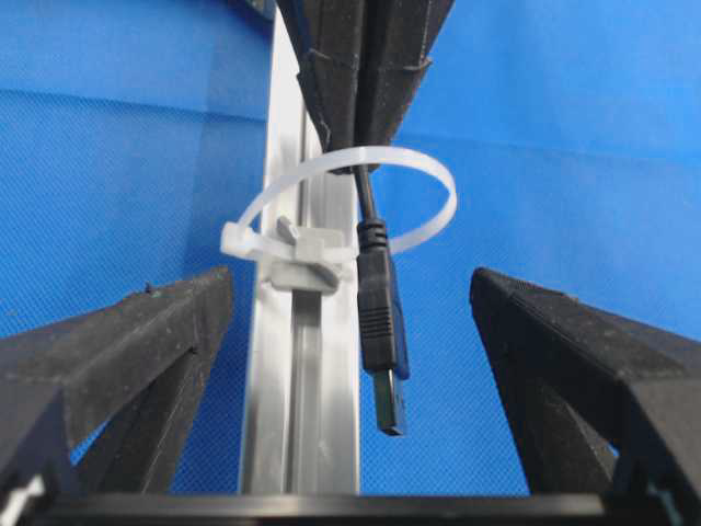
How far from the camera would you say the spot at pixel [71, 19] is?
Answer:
About 274 millimeters.
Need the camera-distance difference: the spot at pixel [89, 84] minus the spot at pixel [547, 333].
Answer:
Estimated 148 millimeters.
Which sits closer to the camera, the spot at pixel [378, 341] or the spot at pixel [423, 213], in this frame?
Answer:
It looks like the spot at pixel [378, 341] is nearer.
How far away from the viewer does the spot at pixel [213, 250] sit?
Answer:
228 millimeters.
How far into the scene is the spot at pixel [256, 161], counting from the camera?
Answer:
Roughly 251 millimeters.
